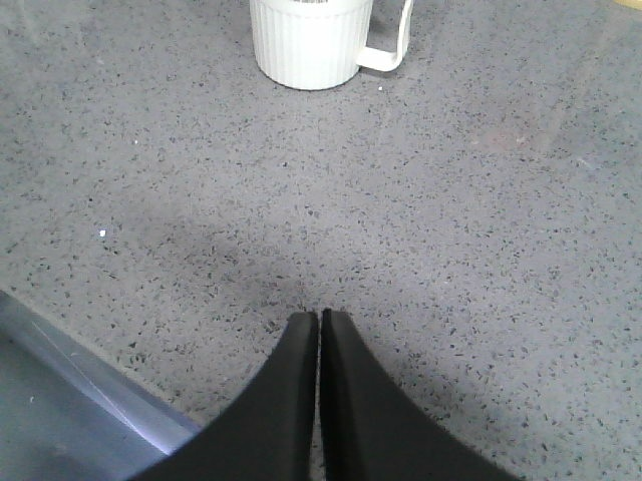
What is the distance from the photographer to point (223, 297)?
9.24 inches

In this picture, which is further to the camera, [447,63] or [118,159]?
[447,63]

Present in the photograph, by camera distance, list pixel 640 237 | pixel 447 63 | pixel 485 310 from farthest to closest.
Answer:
pixel 447 63 → pixel 640 237 → pixel 485 310

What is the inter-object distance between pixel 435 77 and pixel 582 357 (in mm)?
205

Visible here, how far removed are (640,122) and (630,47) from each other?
3.56 inches

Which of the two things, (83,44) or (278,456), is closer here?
(278,456)

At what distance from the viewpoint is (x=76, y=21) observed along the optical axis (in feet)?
1.173

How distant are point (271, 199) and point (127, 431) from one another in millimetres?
131

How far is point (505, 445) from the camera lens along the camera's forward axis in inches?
7.95

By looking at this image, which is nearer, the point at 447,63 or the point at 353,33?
the point at 353,33

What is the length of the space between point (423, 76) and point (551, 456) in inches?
9.65

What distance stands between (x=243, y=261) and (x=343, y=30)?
0.154m

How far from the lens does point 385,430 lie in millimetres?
67

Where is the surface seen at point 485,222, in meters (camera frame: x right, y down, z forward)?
(0.091, -0.003, 0.269)

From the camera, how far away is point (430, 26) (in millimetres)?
381

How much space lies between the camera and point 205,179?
0.278 meters

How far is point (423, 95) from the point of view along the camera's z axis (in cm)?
33.2

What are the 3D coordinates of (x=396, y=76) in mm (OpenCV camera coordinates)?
(55, -105, 342)

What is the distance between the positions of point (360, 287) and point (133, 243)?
116 mm

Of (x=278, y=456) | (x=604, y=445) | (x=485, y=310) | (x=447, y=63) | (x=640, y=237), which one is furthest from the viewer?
(x=447, y=63)

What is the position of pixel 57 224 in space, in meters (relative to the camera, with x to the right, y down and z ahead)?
(-0.134, -0.002, 0.257)

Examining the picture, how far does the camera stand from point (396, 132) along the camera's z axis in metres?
0.309

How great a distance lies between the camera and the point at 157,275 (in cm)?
24.0
